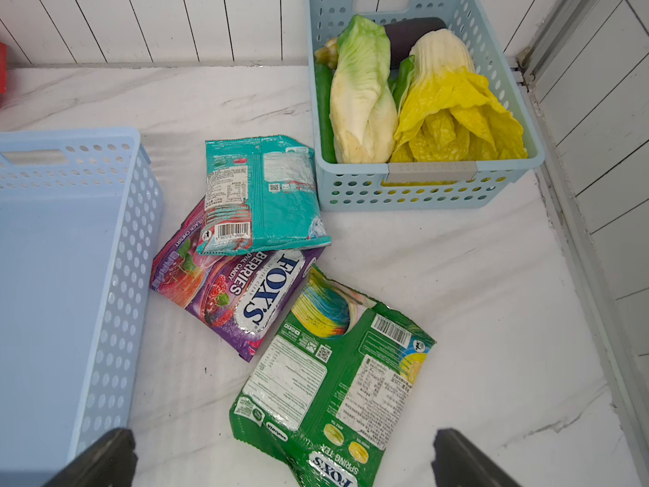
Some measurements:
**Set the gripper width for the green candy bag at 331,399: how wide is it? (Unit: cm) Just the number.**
12.8

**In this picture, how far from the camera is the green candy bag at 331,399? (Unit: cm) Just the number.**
27.2

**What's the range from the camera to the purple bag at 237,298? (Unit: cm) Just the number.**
30.6

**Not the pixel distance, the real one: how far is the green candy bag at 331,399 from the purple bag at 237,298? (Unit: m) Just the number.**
0.123

